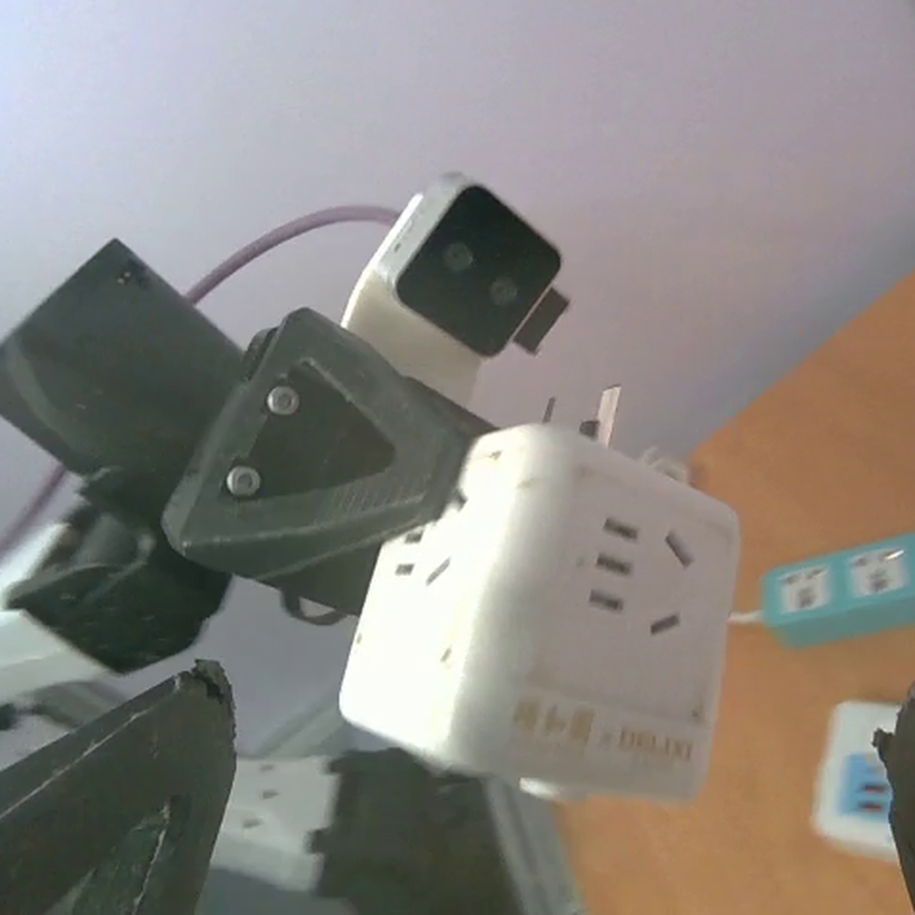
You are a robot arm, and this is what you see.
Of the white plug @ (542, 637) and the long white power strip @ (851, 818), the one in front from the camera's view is the white plug.
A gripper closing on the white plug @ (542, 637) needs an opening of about 7.2 centimeters.
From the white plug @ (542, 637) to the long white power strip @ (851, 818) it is 36.3 centimeters.
